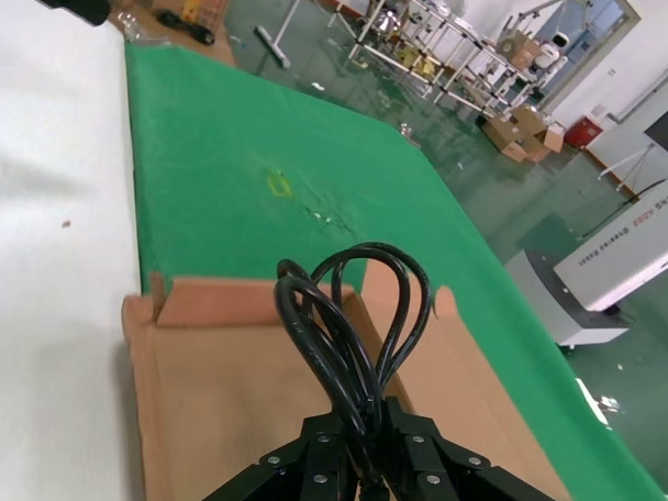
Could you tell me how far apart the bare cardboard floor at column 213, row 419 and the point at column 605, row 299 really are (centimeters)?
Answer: about 231.1 cm
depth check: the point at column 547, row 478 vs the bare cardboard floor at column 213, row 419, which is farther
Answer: the point at column 547, row 478
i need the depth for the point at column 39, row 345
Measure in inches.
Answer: about 11.3 in
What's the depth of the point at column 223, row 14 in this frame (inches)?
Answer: about 60.6 in
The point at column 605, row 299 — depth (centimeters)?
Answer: about 211.1 cm
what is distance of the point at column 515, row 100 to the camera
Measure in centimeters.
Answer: about 498.6 cm
